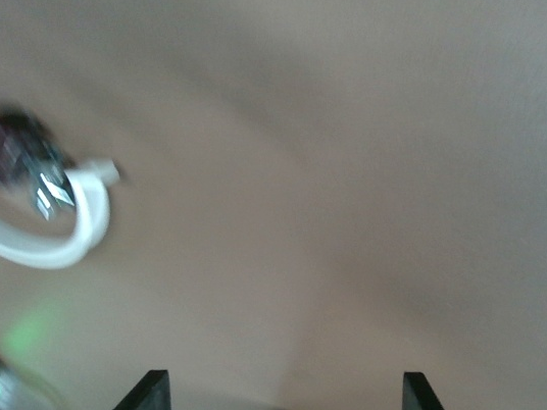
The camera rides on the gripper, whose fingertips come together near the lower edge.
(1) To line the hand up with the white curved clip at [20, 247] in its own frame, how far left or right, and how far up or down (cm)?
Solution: left 25.5 centimeters, up 4.2 centimeters
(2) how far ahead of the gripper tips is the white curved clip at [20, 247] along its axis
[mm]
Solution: 198 millimeters
